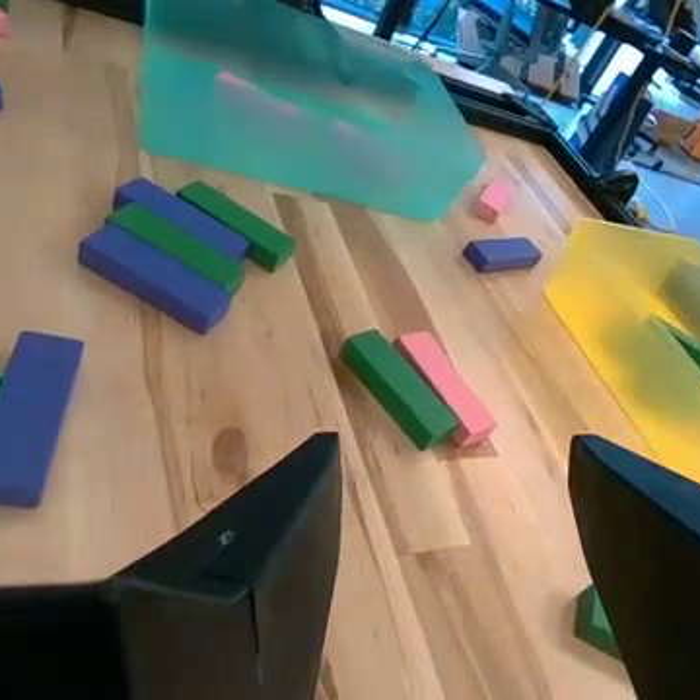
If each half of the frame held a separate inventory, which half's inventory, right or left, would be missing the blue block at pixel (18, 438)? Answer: Right
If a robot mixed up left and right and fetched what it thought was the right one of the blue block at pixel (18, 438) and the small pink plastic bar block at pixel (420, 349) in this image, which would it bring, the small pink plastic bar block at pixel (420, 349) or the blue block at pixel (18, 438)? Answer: The blue block
